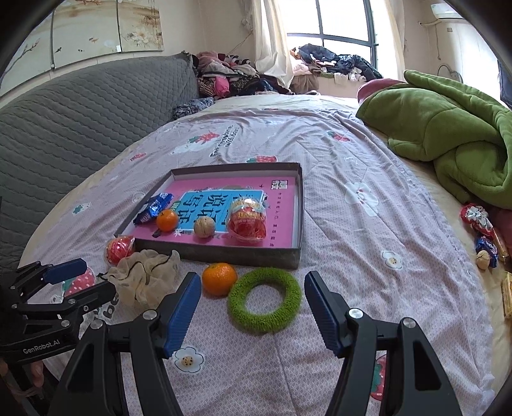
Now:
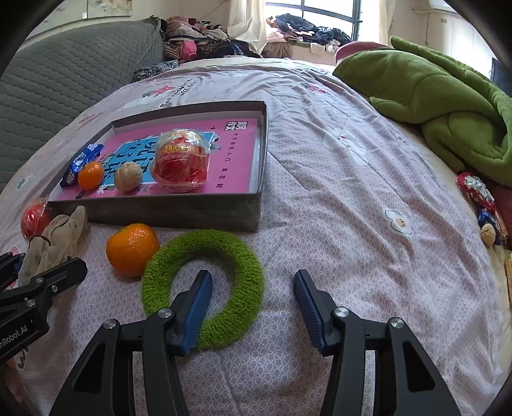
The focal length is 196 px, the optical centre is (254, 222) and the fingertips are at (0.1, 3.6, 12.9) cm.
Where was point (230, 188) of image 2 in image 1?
[281, 242]
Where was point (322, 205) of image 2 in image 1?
[339, 251]
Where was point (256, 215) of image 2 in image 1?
[297, 259]
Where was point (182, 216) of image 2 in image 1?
[250, 259]
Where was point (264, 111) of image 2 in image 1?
[300, 171]
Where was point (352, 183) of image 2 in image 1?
[361, 233]
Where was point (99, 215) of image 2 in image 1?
[184, 254]
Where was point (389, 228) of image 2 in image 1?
[384, 265]
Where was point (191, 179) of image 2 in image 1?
[256, 235]
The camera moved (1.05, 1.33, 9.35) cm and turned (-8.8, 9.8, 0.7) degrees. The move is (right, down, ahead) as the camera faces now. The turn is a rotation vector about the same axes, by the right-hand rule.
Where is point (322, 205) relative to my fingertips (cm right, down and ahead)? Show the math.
Same point in image 1: (339, 251)
Lens distortion: too large to triangulate
Depth by eye ≈ 15.9 cm
Right of the camera ≈ 5.8 cm
Down from the camera ≈ -1.4 cm
From the fingertips = (right, down, depth) - fingertips = (5.8, -1.4, 15.9) - (0.1, 3.6, 12.9) = (5.7, -5.0, 3.0) cm
Between the fingers? no
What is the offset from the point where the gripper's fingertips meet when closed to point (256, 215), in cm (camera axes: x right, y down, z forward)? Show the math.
Same point in image 1: (297, 259)
Lens distortion: too large to triangulate
Depth by eye ≈ 13.5 cm
Right of the camera = (x - centre x) * depth / focal length = (256 - 254) * 13.5 / 196 = 0.1 cm
Down from the camera = (y - centre y) * depth / focal length = (215 - 222) * 13.5 / 196 = -0.5 cm
From the fingertips = (right, down, depth) - fingertips = (0.1, -0.5, 13.5) - (0.1, 3.6, 12.9) = (0.0, -4.1, 0.6) cm
Between the fingers? no
